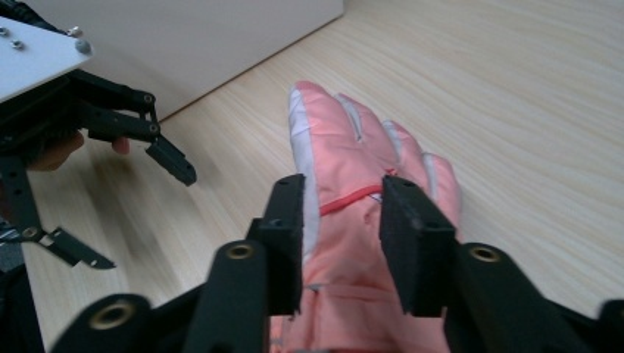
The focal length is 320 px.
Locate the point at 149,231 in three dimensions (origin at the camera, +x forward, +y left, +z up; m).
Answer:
(0.253, 0.129, -0.044)

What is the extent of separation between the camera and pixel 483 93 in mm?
285

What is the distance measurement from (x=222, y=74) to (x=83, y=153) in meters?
0.16

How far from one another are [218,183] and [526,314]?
0.25 metres

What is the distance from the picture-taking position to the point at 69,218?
27.2 cm

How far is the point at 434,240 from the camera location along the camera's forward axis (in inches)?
2.78

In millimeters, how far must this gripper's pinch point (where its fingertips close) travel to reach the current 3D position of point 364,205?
38

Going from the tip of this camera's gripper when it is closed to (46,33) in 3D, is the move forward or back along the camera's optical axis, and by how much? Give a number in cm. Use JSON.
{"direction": "forward", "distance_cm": 4.6}

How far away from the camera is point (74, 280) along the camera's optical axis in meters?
0.24

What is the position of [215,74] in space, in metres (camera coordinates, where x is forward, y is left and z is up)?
(0.329, 0.099, 0.105)

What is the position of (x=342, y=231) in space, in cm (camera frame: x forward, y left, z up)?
(13.6, -1.3, -2.4)

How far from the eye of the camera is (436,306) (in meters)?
0.08

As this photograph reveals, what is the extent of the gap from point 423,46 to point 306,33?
13.0cm

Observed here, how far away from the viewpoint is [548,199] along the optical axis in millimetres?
222

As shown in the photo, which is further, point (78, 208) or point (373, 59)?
point (373, 59)

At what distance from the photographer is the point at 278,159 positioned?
0.27 meters

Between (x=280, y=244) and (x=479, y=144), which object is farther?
(x=479, y=144)

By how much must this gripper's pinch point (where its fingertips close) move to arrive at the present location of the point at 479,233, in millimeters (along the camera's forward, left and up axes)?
(103, -105, -32)

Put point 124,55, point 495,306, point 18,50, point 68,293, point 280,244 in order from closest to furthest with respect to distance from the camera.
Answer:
point 495,306
point 280,244
point 18,50
point 68,293
point 124,55

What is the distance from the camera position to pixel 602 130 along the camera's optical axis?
0.811ft

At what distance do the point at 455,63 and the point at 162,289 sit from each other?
1.057ft

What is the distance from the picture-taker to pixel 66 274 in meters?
0.24

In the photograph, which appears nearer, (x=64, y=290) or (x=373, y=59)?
(x=64, y=290)

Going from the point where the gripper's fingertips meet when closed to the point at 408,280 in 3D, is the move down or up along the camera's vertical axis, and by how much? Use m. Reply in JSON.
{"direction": "down", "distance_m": 0.019}

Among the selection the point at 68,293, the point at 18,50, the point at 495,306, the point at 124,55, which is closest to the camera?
the point at 495,306

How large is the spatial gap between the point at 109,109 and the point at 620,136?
0.38 m

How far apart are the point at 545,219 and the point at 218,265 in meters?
0.23
